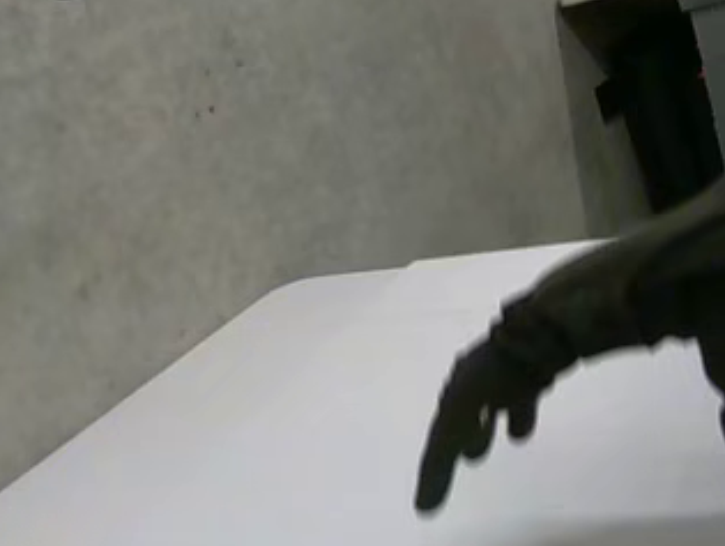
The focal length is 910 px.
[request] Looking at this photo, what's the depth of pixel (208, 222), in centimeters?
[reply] Around 95.9cm.
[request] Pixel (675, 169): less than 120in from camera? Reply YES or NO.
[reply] YES.
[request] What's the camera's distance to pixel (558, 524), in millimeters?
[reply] Around 460mm.
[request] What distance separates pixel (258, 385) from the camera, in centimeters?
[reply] Around 76.7cm.
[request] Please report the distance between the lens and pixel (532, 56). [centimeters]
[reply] Around 163.0cm.
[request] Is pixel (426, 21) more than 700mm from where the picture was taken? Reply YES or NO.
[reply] YES.
